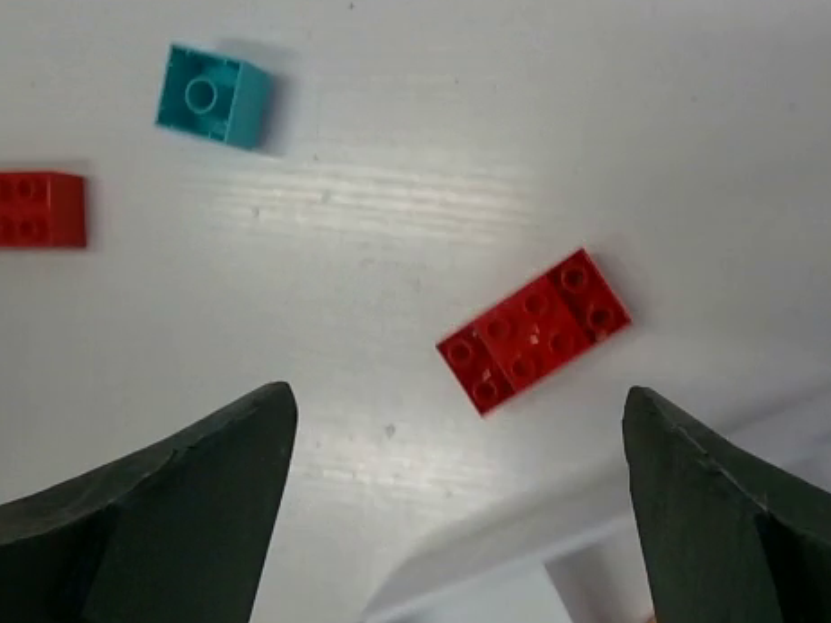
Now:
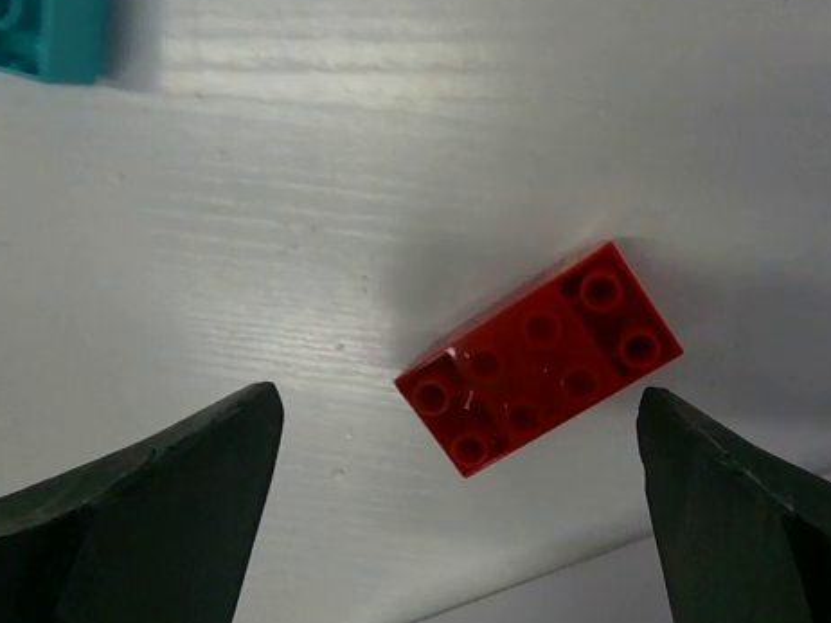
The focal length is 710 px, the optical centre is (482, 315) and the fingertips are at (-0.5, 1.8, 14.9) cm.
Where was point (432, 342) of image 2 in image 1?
[462, 322]
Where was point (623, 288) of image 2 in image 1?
[588, 276]
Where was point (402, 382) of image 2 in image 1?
[440, 344]
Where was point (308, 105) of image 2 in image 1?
[387, 165]
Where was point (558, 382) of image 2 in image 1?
[545, 342]
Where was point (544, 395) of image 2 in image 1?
[535, 351]
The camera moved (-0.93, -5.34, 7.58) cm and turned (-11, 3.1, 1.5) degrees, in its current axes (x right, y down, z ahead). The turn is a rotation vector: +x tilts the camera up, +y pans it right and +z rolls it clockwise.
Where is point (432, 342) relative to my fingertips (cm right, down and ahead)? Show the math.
In image 1: (462, 322)
Lens distortion: small
With the camera's turn undone = (462, 322) rotated by (11, -3.1, -1.5) degrees = (421, 185)
Parallax in y = 185 − 342 = -157 px
Pixels from centre = 185 − 315 = -130 px
Depth = (focal length × move down − pixels from centre × move ahead) / parallax = (710 × (-5.34) − (-130) × 7.58) / (-157) = (-3791.4 − (-985.4)) / (-157) = -2806 / (-157) = 17.9 cm
Right of the camera = (x − centre x) × depth / focal length = (432 − 482) × 17.9 / 710 = -1.3 cm
Down from the camera = (y − centre y) × depth / focal length = (342 − 315) × 17.9 / 710 = 0.7 cm
From the fingertips = (right, down, depth) − fingertips = (-1.3, 0.7, 17.9) − (-0.5, 1.8, 14.9) = (-0.8, -1.1, 3.0) cm
Is that point where the fingertips would close? no
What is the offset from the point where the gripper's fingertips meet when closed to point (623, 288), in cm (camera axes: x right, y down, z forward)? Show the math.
In image 1: (588, 276)
Lens distortion: small
With the camera's turn undone = (588, 276) rotated by (11, -3.1, -1.5) degrees = (549, 134)
Parallax in y = 134 − 288 = -154 px
Pixels from centre = 134 − 315 = -181 px
Depth = (focal length × move down − pixels from centre × move ahead) / parallax = (710 × (-5.34) − (-181) × 7.58) / (-154) = (-3791.4 − (-1371.98)) / (-154) = -2419.42 / (-154) = 15.7 cm
Right of the camera = (x − centre x) × depth / focal length = (623 − 482) × 15.7 / 710 = 3.1 cm
Down from the camera = (y − centre y) × depth / focal length = (288 − 315) × 15.7 / 710 = -0.6 cm
From the fingertips = (right, down, depth) − fingertips = (3.1, -0.6, 15.7) − (-0.5, 1.8, 14.9) = (3.6, -2.4, 0.8) cm
Is that point where the fingertips would close? no
